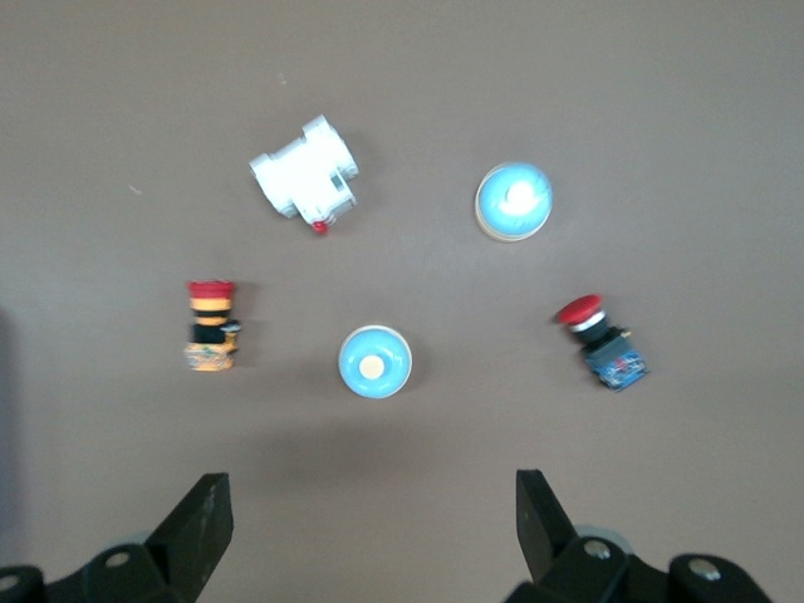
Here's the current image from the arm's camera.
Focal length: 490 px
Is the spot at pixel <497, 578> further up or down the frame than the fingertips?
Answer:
down
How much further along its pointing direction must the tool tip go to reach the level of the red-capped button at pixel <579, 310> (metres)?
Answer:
around 0.237 metres
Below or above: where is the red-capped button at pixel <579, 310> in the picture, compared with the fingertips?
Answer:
above
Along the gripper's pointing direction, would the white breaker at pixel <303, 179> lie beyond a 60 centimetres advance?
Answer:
no
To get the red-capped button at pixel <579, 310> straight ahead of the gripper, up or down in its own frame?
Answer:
up
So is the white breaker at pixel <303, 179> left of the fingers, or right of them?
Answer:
left
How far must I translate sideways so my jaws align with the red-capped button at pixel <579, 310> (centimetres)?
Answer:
right by 15.6 centimetres
